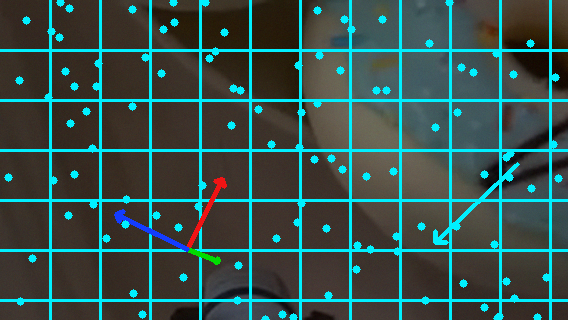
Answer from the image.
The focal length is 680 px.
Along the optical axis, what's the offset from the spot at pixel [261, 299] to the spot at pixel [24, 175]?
4.7 centimeters
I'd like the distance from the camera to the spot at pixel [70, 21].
14.8 centimeters
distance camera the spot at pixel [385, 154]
10.5 centimeters
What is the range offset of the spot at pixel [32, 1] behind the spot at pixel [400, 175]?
4.2 centimeters
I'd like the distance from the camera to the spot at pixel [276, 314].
10.1 centimeters
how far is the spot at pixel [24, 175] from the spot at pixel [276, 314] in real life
7.8 centimeters
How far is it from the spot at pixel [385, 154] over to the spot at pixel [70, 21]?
8.0 centimeters
